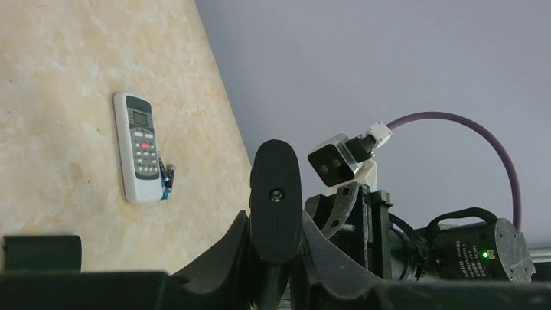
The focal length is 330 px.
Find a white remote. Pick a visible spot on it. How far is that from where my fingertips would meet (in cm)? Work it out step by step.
Where the fingertips would meet: at (276, 217), depth ≈ 14.9 cm
White remote: at (136, 139), depth ≈ 39.6 cm
Ahead = object depth - fingertip depth = 39.6 - 14.9 = 24.7 cm
Right of the fingertips ≈ -16.8 cm
Down from the fingertips ≈ -6.1 cm
Straight-line distance = sqrt(ahead^2 + right^2 + down^2) = sqrt(24.7^2 + (-16.8)^2 + (-6.1)^2) = 30.5 cm
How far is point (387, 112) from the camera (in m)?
0.715
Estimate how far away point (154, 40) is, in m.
0.494
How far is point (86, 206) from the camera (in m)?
0.333
